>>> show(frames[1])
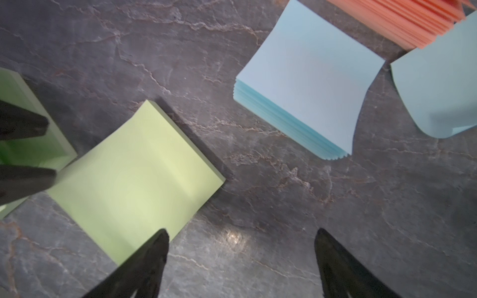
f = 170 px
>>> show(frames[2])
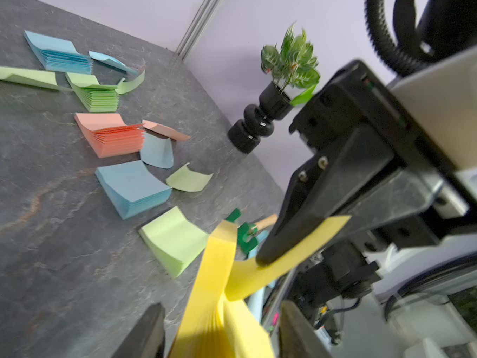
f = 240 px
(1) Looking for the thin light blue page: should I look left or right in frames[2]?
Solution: left
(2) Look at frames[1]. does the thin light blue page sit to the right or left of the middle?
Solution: right
